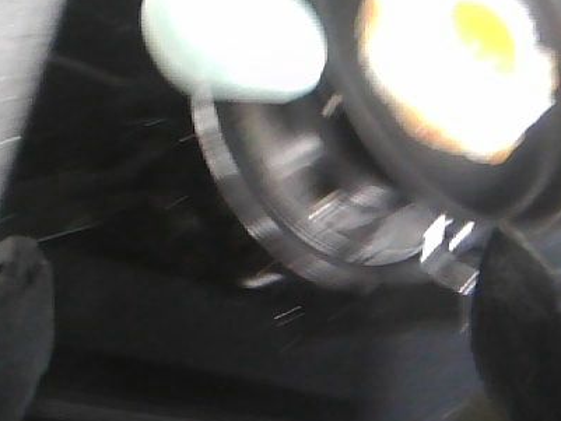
Question: Pick the farther one: pixel (529, 116) or pixel (137, 376).
Answer: Pixel (529, 116).

Question: please estimate depth for pixel (204, 30)
Answer: 15.8 cm, roughly.

Question: What distance separates pixel (529, 116) from pixel (363, 144)?
Answer: They're about 11.0 cm apart.

Question: For this image, determine the depth of pixel (253, 218).
Answer: Depth: 28.8 cm.

Question: Can you tell if pixel (523, 347) is more than 24 cm away from the camera? (Y/N)
Answer: N

Question: Has pixel (490, 132) got more than 10 cm of space between it and the camera? (Y/N)
Answer: Y

Question: distance from camera to pixel (363, 144)?
Answer: Estimated at 23.4 cm.

